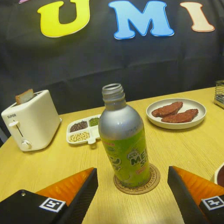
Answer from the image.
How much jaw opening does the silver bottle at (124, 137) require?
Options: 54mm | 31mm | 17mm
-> 54mm
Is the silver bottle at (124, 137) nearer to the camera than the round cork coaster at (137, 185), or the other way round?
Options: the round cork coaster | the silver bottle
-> the silver bottle
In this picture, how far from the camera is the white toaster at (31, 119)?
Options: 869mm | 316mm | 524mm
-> 316mm
